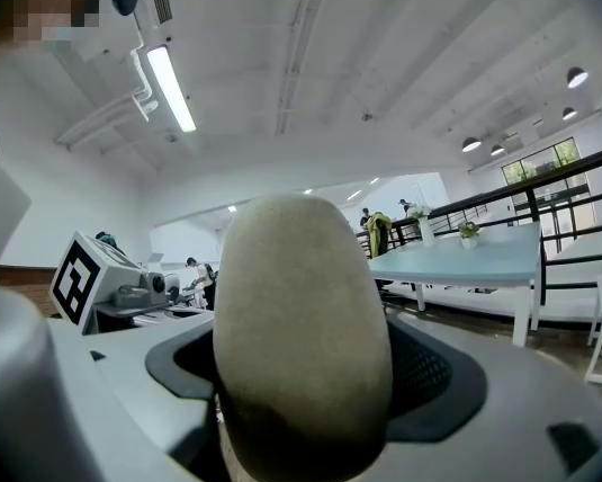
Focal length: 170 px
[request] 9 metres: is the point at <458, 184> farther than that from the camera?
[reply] no
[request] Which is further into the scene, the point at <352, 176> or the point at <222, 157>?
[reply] the point at <352, 176>
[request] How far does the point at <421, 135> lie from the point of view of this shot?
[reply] about 3.71 metres
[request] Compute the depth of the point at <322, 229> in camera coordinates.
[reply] about 0.09 metres
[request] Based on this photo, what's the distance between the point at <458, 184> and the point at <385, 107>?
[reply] about 3.50 metres
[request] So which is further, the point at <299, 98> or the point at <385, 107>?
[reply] the point at <385, 107>
